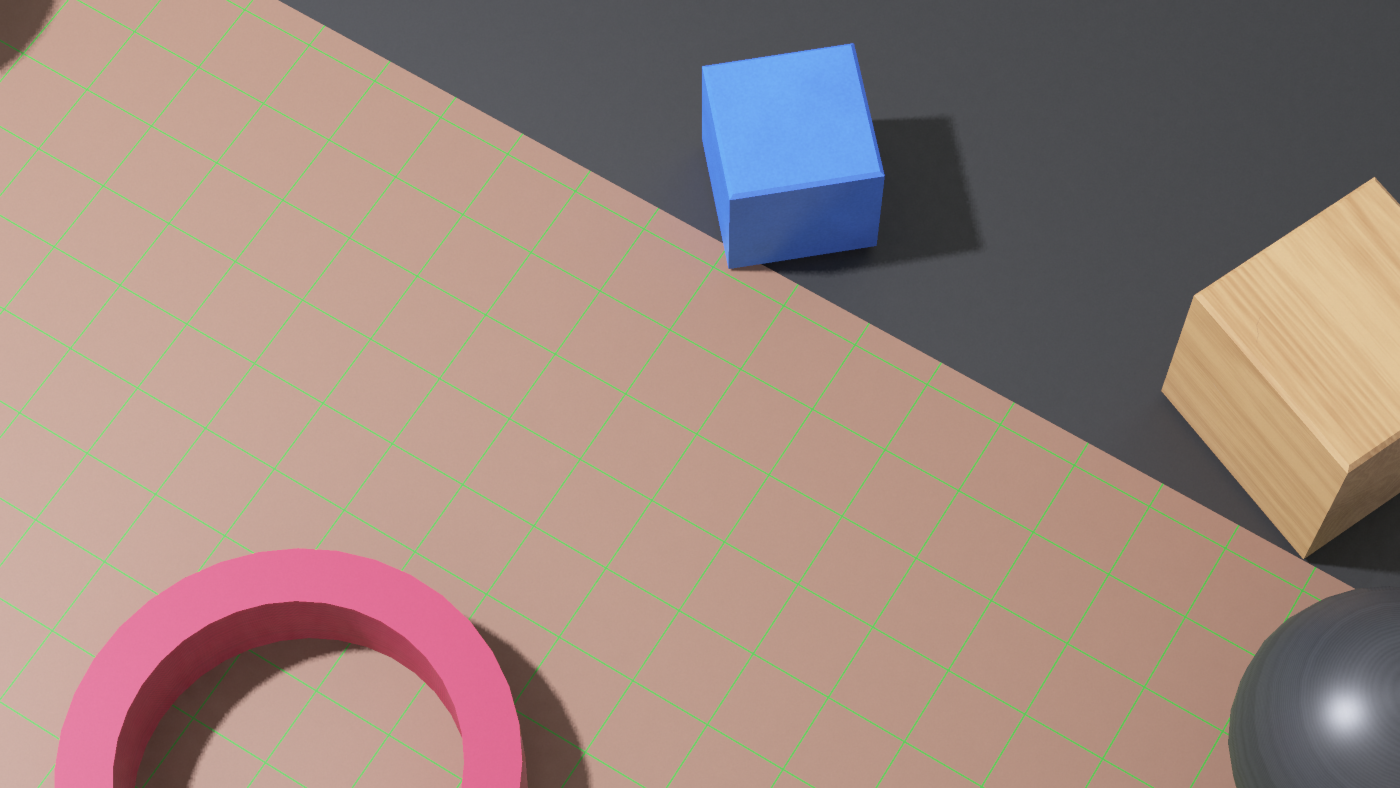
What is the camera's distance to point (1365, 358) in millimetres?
633

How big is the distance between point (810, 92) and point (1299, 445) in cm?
14.2

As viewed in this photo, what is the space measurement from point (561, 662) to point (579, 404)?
6.5 cm

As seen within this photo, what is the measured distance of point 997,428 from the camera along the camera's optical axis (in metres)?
0.683

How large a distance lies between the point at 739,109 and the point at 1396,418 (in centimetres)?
16.8

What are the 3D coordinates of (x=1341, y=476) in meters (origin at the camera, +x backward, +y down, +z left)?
(-0.626, 0.018, -0.139)

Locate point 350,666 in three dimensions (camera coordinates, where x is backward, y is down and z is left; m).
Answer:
(-0.659, 0.062, 0.080)

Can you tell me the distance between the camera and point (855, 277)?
0.701 m

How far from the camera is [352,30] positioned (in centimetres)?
73.1

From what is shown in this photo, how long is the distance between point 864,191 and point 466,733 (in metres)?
0.159

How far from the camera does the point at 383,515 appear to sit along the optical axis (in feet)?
2.212

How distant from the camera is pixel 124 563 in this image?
669 mm

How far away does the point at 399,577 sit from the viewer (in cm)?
64.2

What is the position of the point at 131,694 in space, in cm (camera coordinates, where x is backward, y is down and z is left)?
(-63.1, 6.6, 12.4)

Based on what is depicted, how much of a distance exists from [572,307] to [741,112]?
6.4 centimetres

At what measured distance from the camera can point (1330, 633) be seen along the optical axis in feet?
1.968

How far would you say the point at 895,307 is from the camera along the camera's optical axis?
27.48 inches

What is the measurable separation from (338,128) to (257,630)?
0.137 meters
